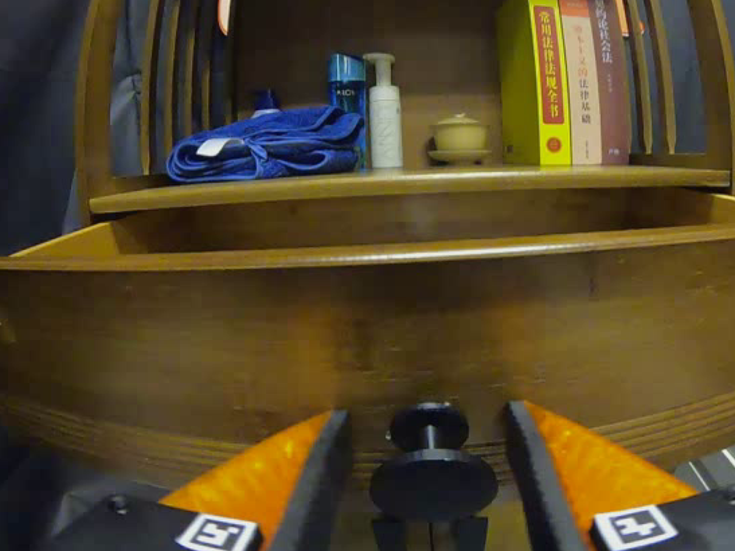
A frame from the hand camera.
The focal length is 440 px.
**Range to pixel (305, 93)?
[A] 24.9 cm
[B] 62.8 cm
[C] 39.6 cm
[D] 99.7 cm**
[B] 62.8 cm

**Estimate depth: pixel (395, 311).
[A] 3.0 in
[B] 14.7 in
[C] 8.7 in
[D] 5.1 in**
[D] 5.1 in

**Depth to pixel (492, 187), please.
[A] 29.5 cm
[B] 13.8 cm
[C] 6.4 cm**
[A] 29.5 cm

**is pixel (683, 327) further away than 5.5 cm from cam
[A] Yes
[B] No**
[A] Yes

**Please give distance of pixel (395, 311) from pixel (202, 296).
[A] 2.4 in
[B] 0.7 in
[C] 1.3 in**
[A] 2.4 in

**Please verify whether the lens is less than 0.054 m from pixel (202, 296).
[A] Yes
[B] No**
[B] No

